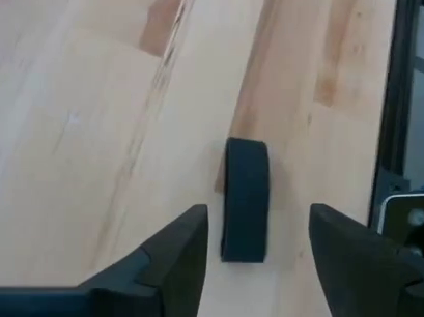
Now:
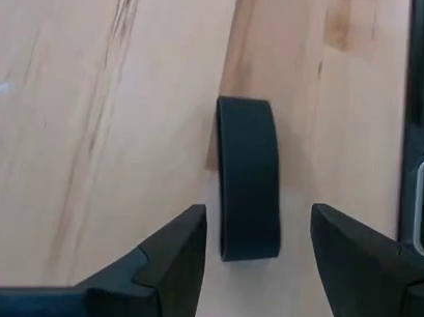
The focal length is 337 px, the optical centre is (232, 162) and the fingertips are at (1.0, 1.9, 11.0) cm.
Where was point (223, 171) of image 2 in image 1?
[227, 194]
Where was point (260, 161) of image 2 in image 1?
[256, 188]
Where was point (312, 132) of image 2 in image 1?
[298, 169]
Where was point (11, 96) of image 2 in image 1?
[80, 128]
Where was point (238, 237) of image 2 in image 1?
[235, 244]
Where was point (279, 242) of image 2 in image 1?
[265, 251]
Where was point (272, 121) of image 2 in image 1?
[267, 159]
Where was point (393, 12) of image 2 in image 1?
[372, 79]
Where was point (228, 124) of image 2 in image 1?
[234, 158]
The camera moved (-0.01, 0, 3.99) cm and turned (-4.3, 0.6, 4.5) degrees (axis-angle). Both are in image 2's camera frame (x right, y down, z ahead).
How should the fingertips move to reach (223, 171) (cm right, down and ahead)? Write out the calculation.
In image 1: (227, 194)
Lens distortion: small
Corrected for the turn = (227, 194) rotated by (4.3, -0.6, -4.5) degrees = (225, 169)
Shift in x = 225 - 223 = 2 px, too small to triangulate
Estimated depth ≈ 11.3 cm
Right of the camera = (x - centre x) × depth / focal length = (223 - 232) × 11.3 / 337 = -0.3 cm
Down from the camera = (y - centre y) × depth / focal length = (171 - 162) × 11.3 / 337 = 0.3 cm
Offset = (right, down, depth) - fingertips = (-0.3, 0.3, 11.3) - (1.0, 1.9, 11.0) = (-1.3, -1.6, 0.3) cm
Between the fingers? maybe
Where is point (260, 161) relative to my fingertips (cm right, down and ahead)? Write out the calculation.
In image 1: (256, 188)
Lens distortion: small
Corrected for the turn = (256, 188) rotated by (4.3, -0.6, -4.5) degrees = (253, 161)
Shift in x = 253 - 260 = -7 px, too small to triangulate
Estimated depth ≈ 11.5 cm
Right of the camera = (x - centre x) × depth / focal length = (260 - 232) × 11.5 / 337 = 1.0 cm
Down from the camera = (y - centre y) × depth / focal length = (161 - 162) × 11.5 / 337 = 0.0 cm
Offset = (right, down, depth) - fingertips = (1.0, 0.0, 11.5) - (1.0, 1.9, 11.0) = (0.0, -1.9, 0.5) cm
Between the fingers? maybe
